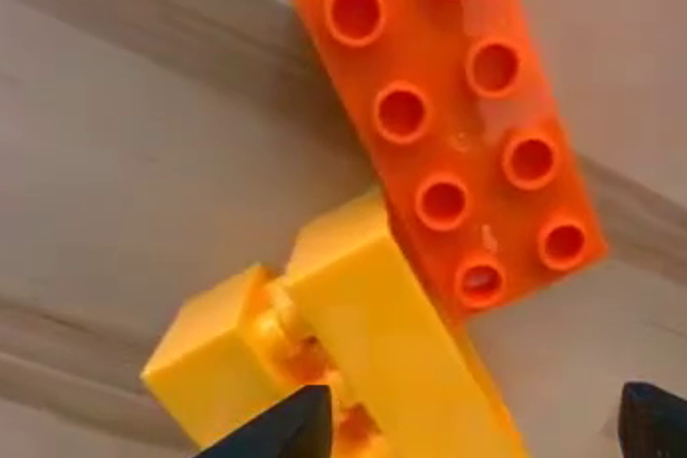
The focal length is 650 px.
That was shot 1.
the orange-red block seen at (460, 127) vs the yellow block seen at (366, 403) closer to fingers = yellow block
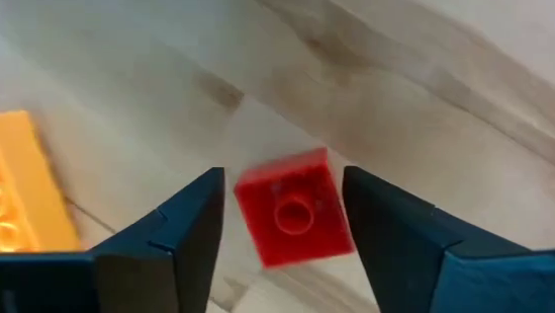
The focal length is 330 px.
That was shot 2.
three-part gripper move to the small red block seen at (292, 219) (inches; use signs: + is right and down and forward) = 0.0, 0.4, -0.1
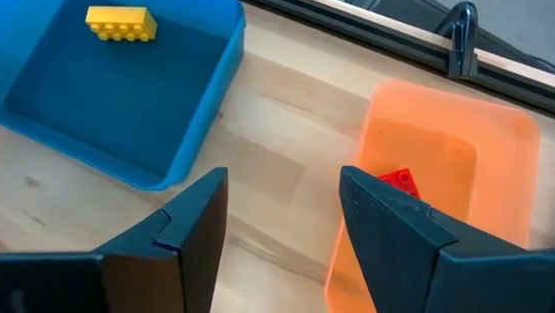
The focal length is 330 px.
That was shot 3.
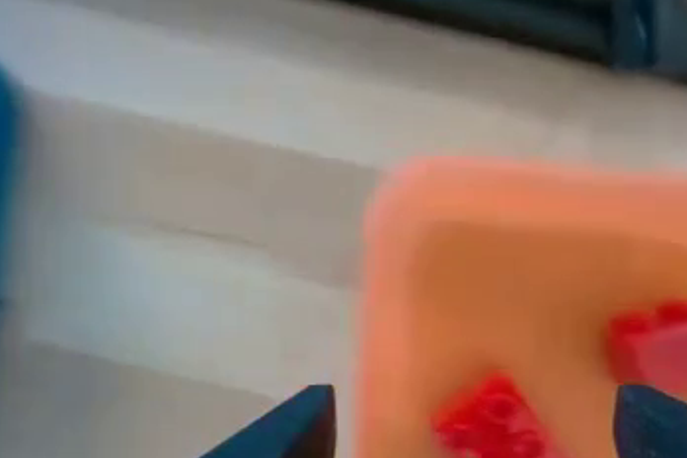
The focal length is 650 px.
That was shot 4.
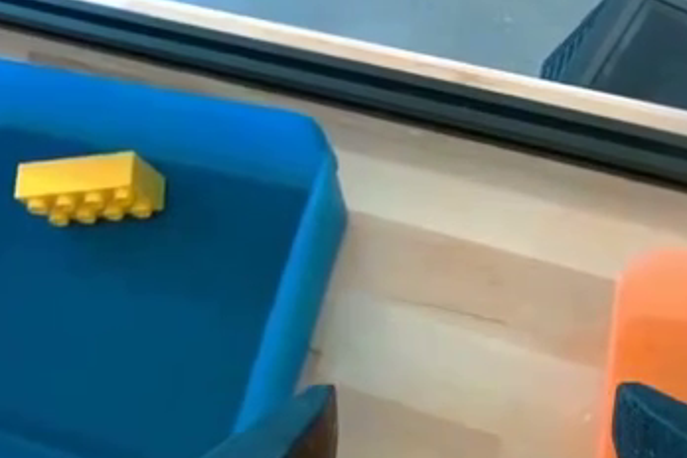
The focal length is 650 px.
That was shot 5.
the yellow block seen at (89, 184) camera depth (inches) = 12.6
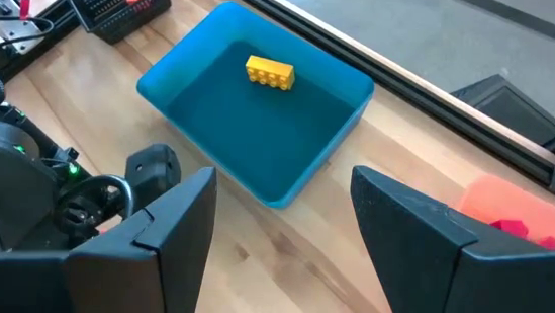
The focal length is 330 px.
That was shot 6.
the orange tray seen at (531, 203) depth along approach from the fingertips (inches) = 6.4
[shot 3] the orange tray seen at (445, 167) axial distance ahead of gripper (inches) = 7.1
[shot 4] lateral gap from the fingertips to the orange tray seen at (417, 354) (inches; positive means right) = -0.6
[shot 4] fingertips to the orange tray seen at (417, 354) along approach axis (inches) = 4.5
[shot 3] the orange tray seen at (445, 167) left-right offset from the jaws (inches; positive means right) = 6.4
